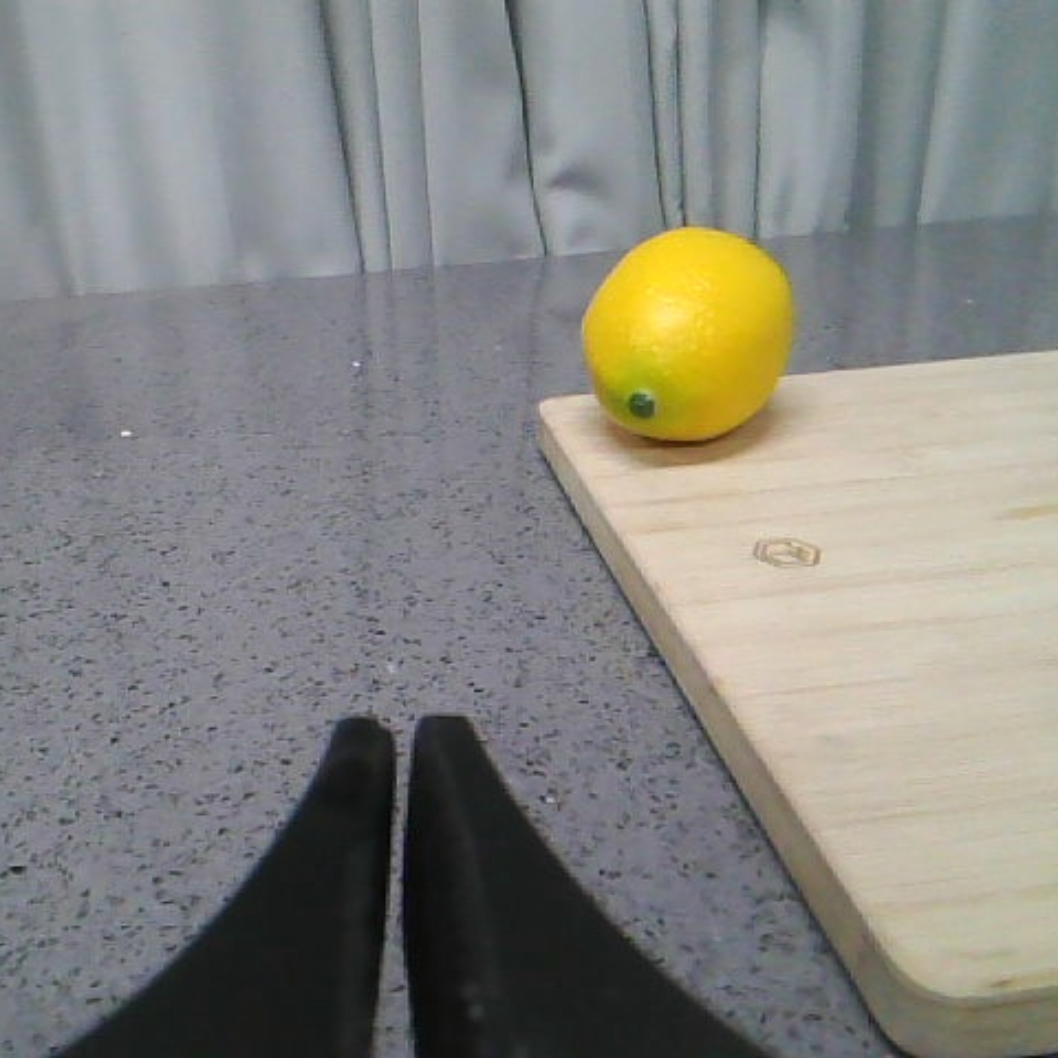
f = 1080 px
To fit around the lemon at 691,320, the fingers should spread 2.6 inches.
